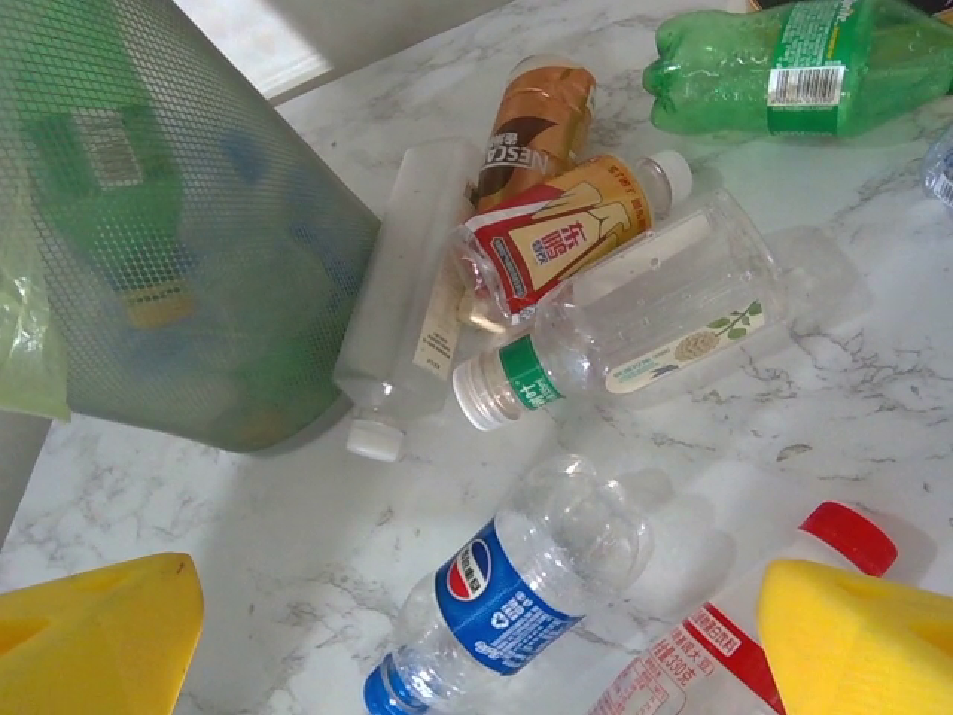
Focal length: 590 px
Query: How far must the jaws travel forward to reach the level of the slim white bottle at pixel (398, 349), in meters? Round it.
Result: approximately 0.24 m
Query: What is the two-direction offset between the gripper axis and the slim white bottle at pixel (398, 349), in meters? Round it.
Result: left: 0.05 m; down: 0.06 m
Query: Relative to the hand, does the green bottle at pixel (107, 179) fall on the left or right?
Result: left
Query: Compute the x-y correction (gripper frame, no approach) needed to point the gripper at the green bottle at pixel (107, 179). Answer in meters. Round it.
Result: left: 0.15 m; up: 0.04 m
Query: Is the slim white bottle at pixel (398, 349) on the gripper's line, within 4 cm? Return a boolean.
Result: false
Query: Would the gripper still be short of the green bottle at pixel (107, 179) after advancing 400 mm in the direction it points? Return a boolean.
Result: false
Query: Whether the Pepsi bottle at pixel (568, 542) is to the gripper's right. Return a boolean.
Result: true
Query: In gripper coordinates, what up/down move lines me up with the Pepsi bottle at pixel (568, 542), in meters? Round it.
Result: down: 0.09 m
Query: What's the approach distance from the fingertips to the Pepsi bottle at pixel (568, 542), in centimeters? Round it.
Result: approximately 11 cm
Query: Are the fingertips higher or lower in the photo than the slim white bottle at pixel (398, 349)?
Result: lower
